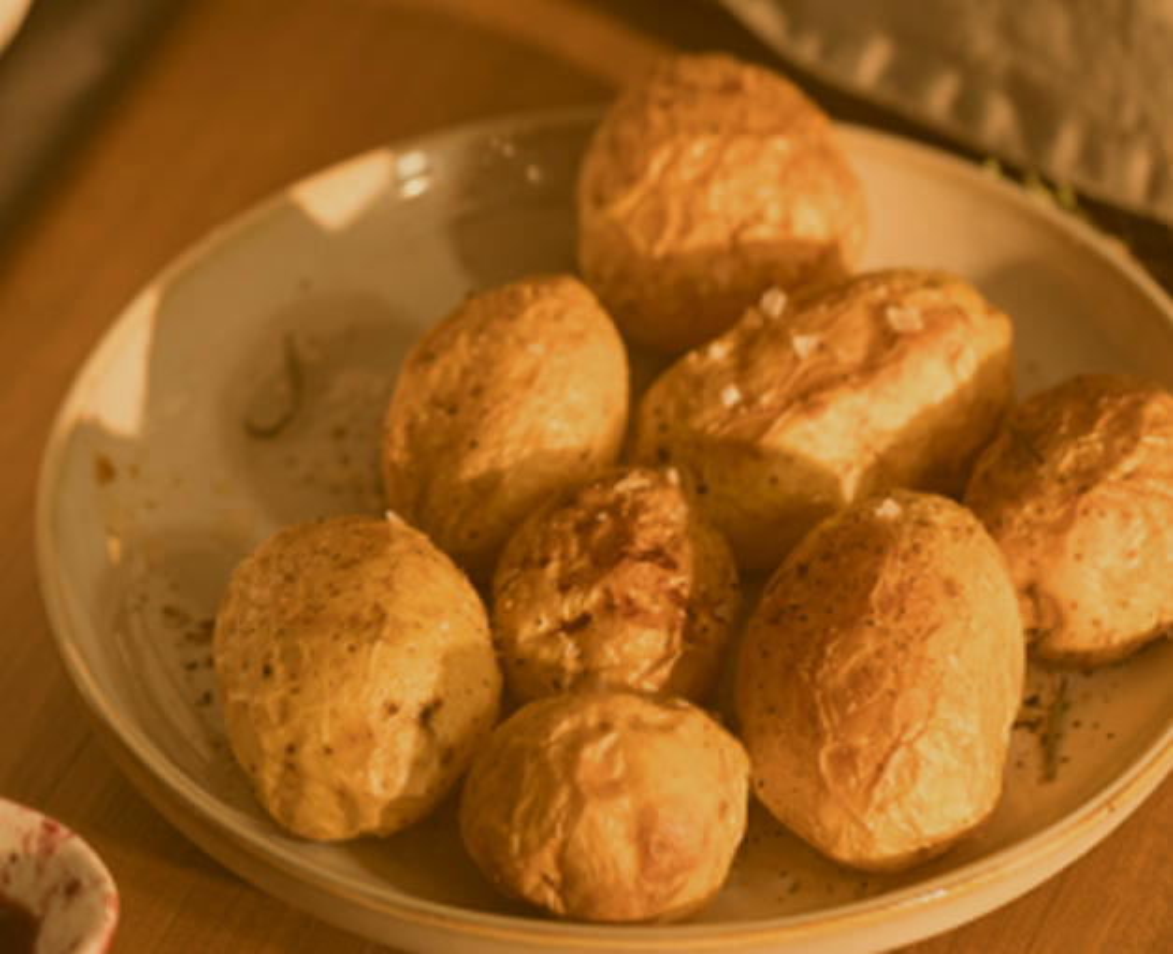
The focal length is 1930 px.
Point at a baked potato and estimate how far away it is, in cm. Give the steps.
Position in the image: (831, 404)
Opposite edges: (637, 461), (1011, 333)
Size in the image = √((1011 - 637)² + (461 - 333)²) = 395 px
Actual size ≈ 7.0 cm
Distance = focal length × actual size / size in the image = 1930 × 7.0 / 395 = 34.2 cm
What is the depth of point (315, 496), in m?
0.369
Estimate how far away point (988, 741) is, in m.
0.299
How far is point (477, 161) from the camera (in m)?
0.426
